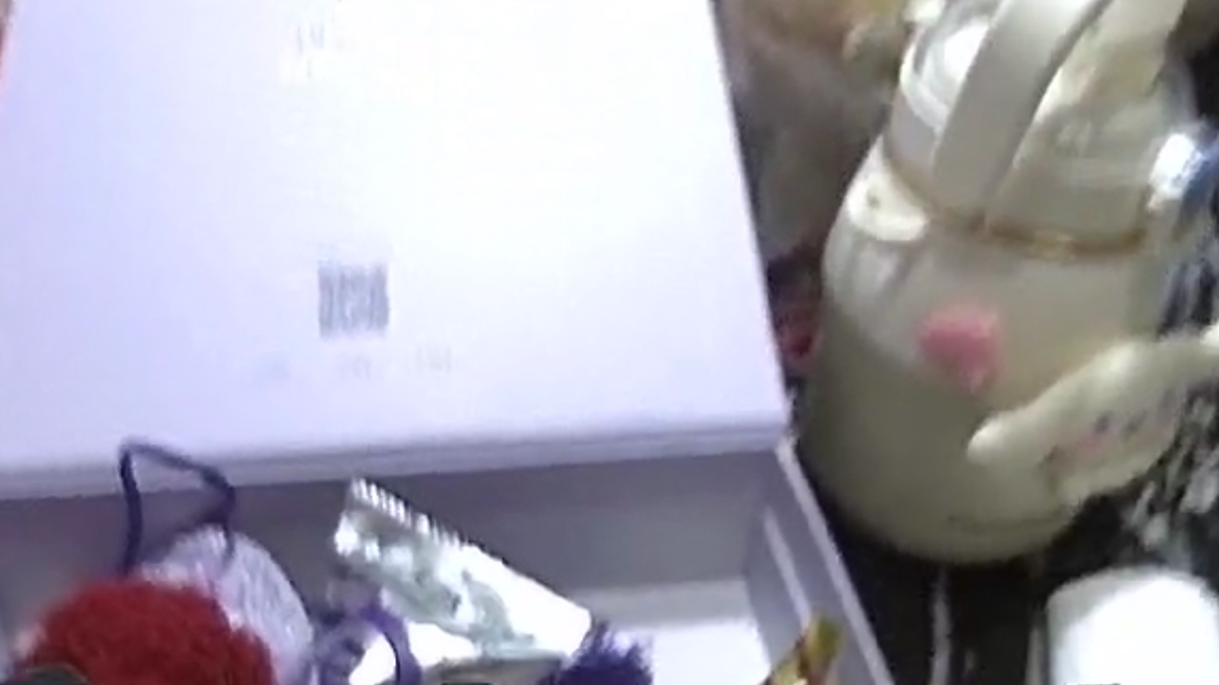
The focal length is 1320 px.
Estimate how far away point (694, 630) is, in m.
0.32
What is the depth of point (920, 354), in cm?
30.5
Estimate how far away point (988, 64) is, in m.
0.27
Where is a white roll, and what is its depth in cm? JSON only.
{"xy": [1158, 637], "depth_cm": 30.7}
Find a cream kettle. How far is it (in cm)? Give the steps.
Position in the image: (998, 275)
Edge pixels: (822, 256), (1210, 206)
Size in pixels = √((1210 − 822)² + (256 − 206)²) = 391 px
Real size ≈ 9.5 cm
Distance from the camera = focal length × real size ÷ size in pixels = 1320 × 9.5 ÷ 391 = 32.1 cm
